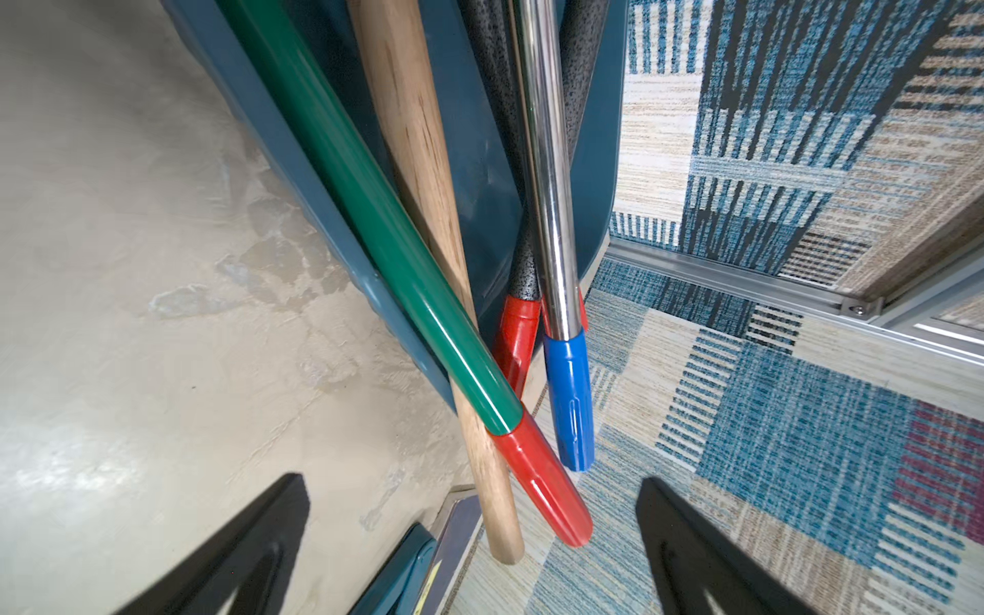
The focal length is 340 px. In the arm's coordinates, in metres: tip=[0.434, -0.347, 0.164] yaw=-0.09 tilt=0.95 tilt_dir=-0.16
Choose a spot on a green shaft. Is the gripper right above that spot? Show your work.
Green shaft: pixel (340, 157)
Spot straight below the gripper: (237, 317)
Offset right in the picture ~ 0.029 m
Offset up in the picture ~ 0.072 m
Picture right, in the arm's axes = (cos(yaw), sin(yaw)) = (cos(-0.09), sin(-0.09)) = (0.996, -0.090)
Picture up, in the arm's axes = (-sin(yaw), cos(yaw)) = (0.090, 0.996)
Move = offset right * picture right + offset up * picture up = 0.029 * (0.996, -0.090) + 0.072 * (0.090, 0.996) = (0.035, 0.069) m
New position = tip + move = (0.434, -0.347) + (0.035, 0.069) = (0.469, -0.278) m
Length of the move = sqrt(0.035**2 + 0.069**2) = 0.077 m
Lined up (within 0.02 m)? 0.077 >= 0.02, so no
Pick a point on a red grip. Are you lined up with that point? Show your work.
Red grip: pixel (534, 464)
Spot straight below the gripper: (237, 317)
Offset right in the picture ~ 0.071 m
Offset up in the picture ~ -0.078 m
Picture right, in the arm's axes = (cos(yaw), sin(yaw)) = (cos(-0.09), sin(-0.09)) = (0.996, -0.090)
Picture up, in the arm's axes = (-sin(yaw), cos(yaw)) = (0.090, 0.996)
Move = offset right * picture right + offset up * picture up = 0.071 * (0.996, -0.090) + (-0.078) * (0.090, 0.996) = (0.064, -0.084) m
New position = tip + move = (0.434, -0.347) + (0.064, -0.084) = (0.498, -0.431) m
Length of the move = sqrt(0.064**2 + (-0.084)**2) = 0.106 m
Lined up (within 0.02 m)? 0.106 >= 0.02, so no
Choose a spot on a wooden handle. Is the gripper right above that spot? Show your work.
Wooden handle: pixel (387, 24)
Spot straight below the gripper: (237, 317)
Offset right in the picture ~ 0.069 m
Offset up in the picture ~ 0.112 m
Picture right, in the arm's axes = (cos(yaw), sin(yaw)) = (cos(-0.09), sin(-0.09)) = (0.996, -0.090)
Picture up, in the arm's axes = (-sin(yaw), cos(yaw)) = (0.090, 0.996)
Move = offset right * picture right + offset up * picture up = 0.069 * (0.996, -0.090) + 0.112 * (0.090, 0.996) = (0.079, 0.105) m
New position = tip + move = (0.434, -0.347) + (0.079, 0.105) = (0.513, -0.242) m
Length of the move = sqrt(0.079**2 + 0.105**2) = 0.131 m
Lined up (within 0.02 m)? 0.131 >= 0.02, so no
